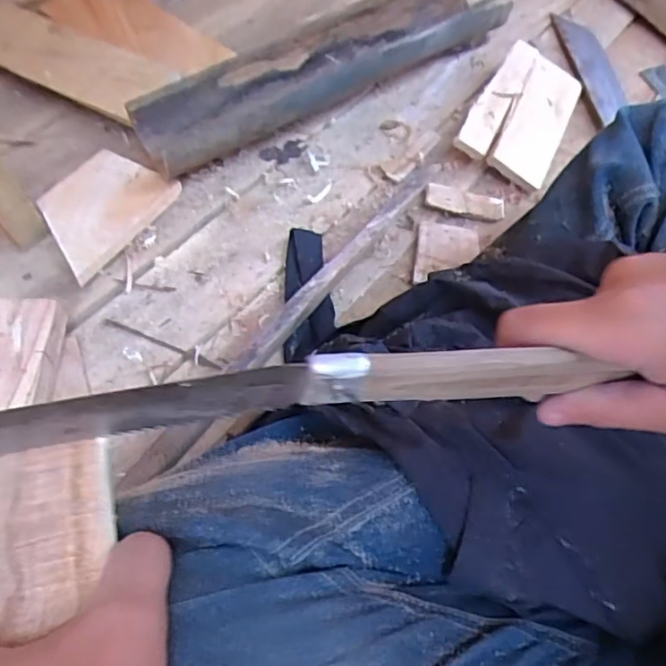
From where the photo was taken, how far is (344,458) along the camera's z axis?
283mm

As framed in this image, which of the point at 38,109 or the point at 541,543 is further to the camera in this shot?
the point at 38,109

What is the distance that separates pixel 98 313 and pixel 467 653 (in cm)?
41.7

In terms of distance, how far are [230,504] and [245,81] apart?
1.652ft

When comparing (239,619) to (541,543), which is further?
(541,543)

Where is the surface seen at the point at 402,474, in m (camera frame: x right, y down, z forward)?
(0.033, 0.067, 0.281)

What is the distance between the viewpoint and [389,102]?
0.690m

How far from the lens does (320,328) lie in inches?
20.62

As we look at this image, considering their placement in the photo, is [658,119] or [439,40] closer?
[658,119]

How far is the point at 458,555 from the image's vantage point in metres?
0.259

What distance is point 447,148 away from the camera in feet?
2.121

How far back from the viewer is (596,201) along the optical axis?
1.303 feet

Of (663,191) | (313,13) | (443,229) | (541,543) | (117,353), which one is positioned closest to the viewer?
(541,543)

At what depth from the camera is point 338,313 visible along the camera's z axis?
1.764 ft

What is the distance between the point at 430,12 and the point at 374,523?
0.669 m

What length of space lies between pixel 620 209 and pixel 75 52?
0.582m

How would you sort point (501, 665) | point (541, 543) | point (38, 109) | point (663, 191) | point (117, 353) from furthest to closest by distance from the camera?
point (38, 109) → point (117, 353) → point (663, 191) → point (541, 543) → point (501, 665)

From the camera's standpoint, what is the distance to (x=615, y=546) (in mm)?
279

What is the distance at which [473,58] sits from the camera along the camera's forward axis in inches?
28.58

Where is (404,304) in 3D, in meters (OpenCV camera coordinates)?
(0.048, -0.019, 0.407)

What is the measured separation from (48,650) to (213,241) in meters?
0.437

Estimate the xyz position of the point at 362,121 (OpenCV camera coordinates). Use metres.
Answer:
(0.033, -0.234, 0.675)

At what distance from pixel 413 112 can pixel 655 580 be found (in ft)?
1.763
